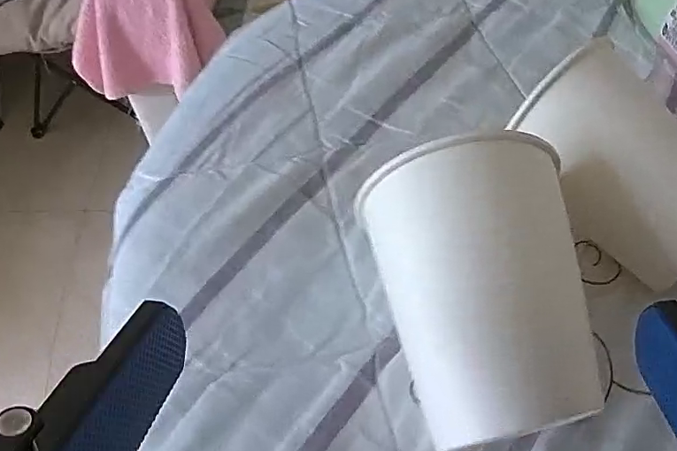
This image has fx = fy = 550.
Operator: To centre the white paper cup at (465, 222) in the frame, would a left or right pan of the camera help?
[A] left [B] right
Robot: [B]
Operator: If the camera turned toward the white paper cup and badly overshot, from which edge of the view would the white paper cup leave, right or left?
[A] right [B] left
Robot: [B]
